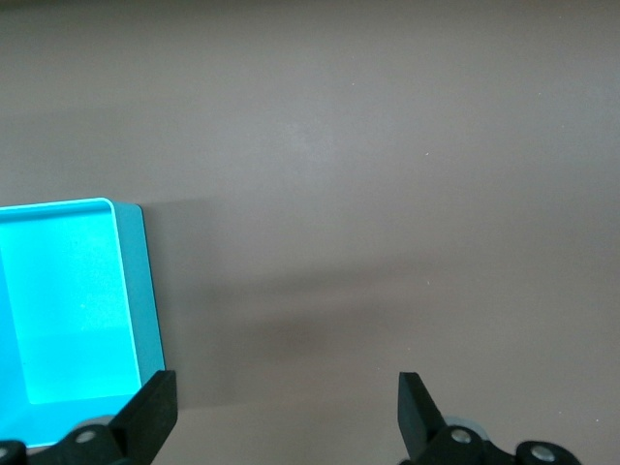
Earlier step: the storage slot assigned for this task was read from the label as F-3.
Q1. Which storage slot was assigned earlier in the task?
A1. The assigned storage slot was F-3.

Q2. Camera distance of pixel <546, 399>?
A2. 585 mm.

Q3. Range to pixel <84, 277>?
A3. 545 mm.

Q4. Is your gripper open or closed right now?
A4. Your gripper is open, with its two fingers spread apart.

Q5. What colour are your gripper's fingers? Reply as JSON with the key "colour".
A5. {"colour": "black"}

Q6. the depth at pixel <74, 339>?
A6. 556 mm.

Q7. how far away is the teal bin at <137, 292> from the camera in this shot
A7. 481 mm.

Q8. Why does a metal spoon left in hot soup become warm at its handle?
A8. Heat travels along the metal from the soup to the handle by conduction.

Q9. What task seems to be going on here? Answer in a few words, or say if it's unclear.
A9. Unclear, perhaps moving near a container.

